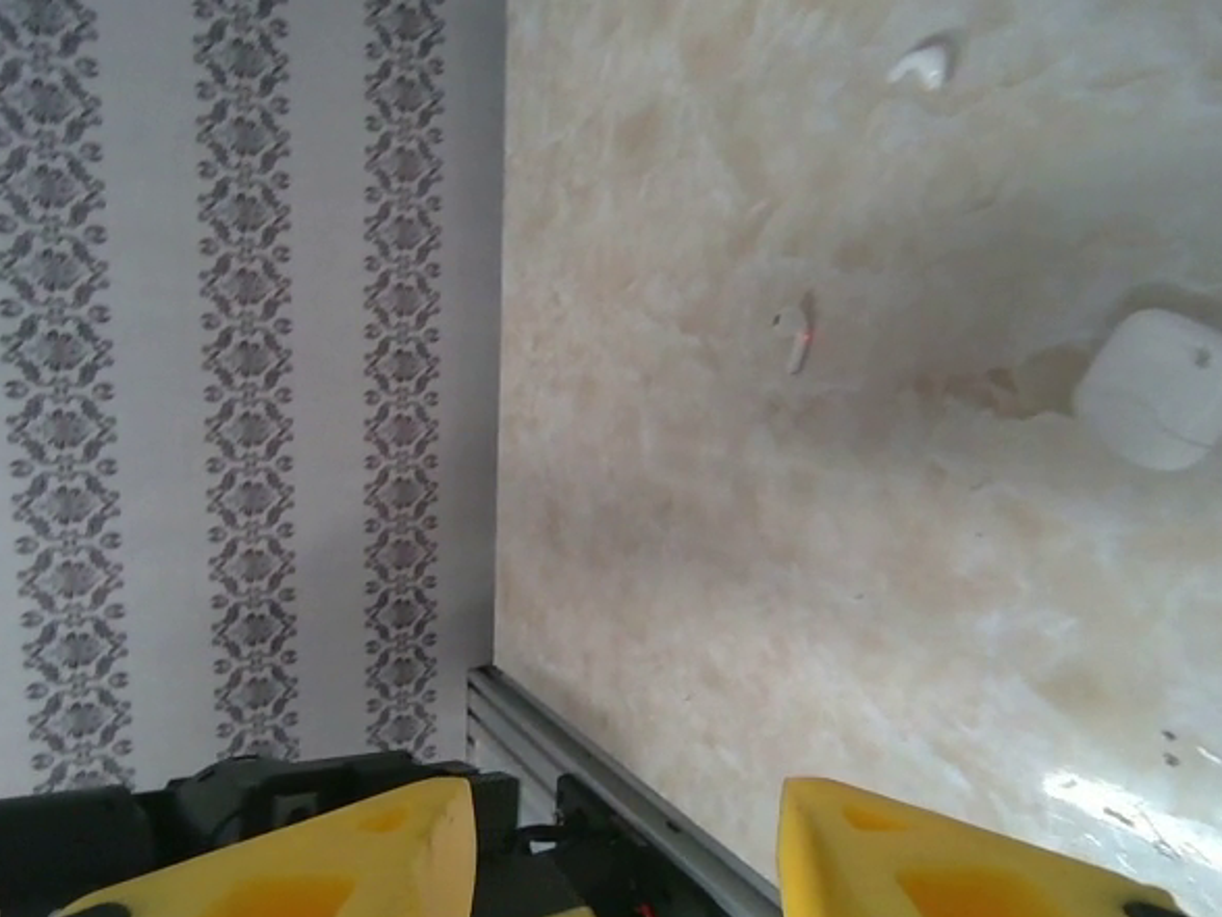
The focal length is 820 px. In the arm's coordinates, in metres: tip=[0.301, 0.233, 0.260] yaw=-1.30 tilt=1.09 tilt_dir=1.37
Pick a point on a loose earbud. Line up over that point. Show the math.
Loose earbud: at (919, 63)
Going straight down, the gripper lands: right of the image
Offset right in the image ≈ -0.157 m
Offset up in the image ≈ 0.214 m
Image right, in the arm's axes = (cos(yaw), sin(yaw)) = (cos(-1.30), sin(-1.30)) = (0.267, -0.964)
Image up, in the arm's axes = (-sin(yaw), cos(yaw)) = (0.964, 0.267)
Move = offset right · image right + offset up · image up = -0.157 · (0.267, -0.964) + 0.214 · (0.964, 0.267) = (0.164, 0.208) m
Goal = tip + move = (0.301, 0.233) + (0.164, 0.208) = (0.465, 0.441) m
Distance to move = √(0.164² + 0.208²) = 0.265 m
Lined up to begin with (within 0.02 m)? 0.265 ≥ 0.02, so no
